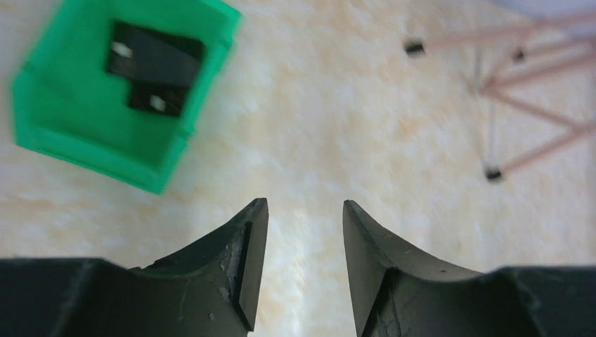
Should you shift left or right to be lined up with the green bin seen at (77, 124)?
With the gripper as reference, the green bin seen at (77, 124) sits to the left.
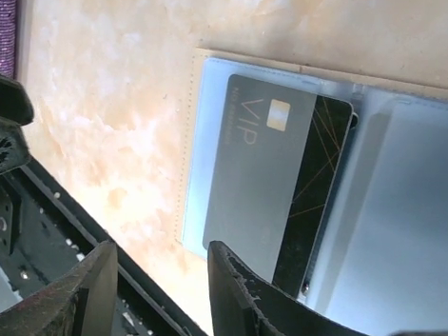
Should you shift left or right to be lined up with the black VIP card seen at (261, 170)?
With the gripper as reference, the black VIP card seen at (261, 170) sits to the right.
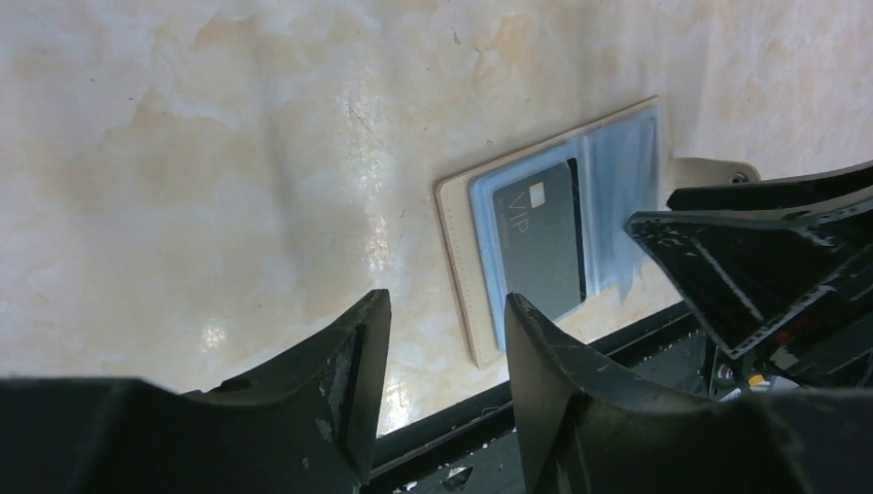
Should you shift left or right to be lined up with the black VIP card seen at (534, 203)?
With the gripper as reference, the black VIP card seen at (534, 203) sits to the right.
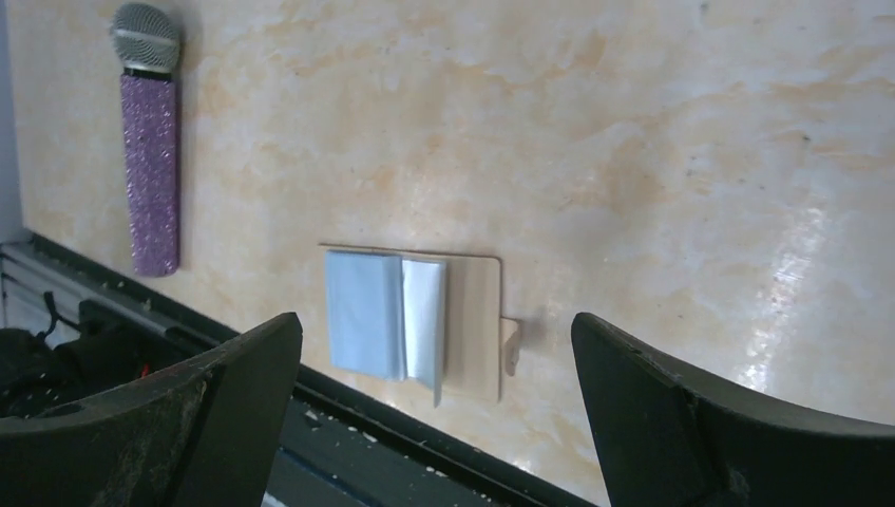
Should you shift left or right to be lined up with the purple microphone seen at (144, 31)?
With the gripper as reference, the purple microphone seen at (144, 31) sits to the left.
